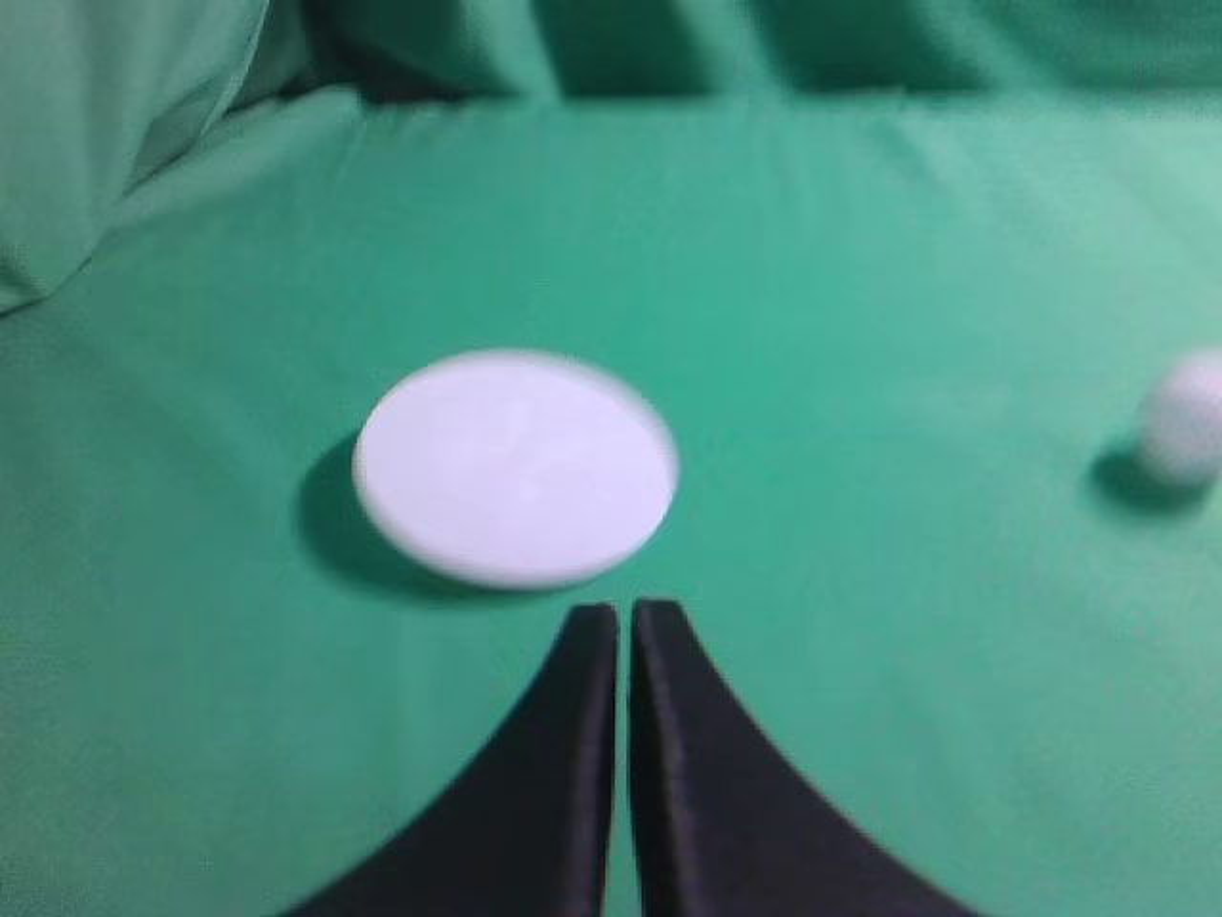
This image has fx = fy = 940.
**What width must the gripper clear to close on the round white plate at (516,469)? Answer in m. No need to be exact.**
0.12 m

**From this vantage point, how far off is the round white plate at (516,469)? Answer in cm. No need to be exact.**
34 cm

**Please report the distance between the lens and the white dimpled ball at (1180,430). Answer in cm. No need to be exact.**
35 cm

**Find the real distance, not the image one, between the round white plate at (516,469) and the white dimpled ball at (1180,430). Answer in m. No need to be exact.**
0.24 m

